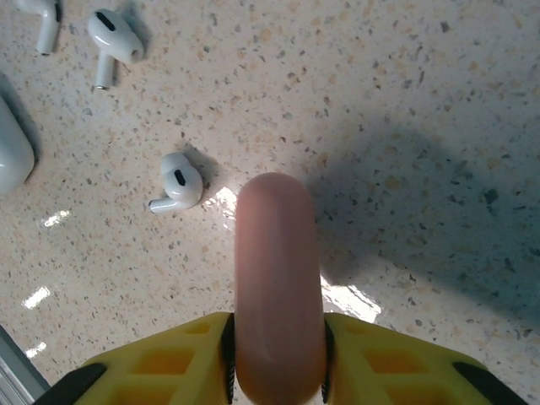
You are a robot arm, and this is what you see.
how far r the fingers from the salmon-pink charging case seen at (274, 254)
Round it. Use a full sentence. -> The straight-line distance between the gripper tips and the salmon-pink charging case seen at (274, 254) is 0.03 m.
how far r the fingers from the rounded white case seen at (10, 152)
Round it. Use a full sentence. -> The straight-line distance between the gripper tips and the rounded white case seen at (10, 152) is 0.18 m.
